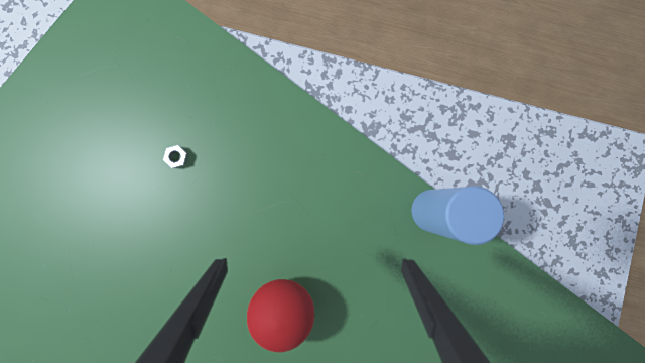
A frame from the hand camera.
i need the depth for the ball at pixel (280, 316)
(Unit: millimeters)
172 millimeters

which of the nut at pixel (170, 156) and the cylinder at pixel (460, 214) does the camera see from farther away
The nut

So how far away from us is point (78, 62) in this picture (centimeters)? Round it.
22 centimeters

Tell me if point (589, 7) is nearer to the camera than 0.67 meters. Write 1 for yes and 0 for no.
0

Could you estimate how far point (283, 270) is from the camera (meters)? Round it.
0.21 meters

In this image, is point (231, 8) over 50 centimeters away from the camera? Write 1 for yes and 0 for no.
1

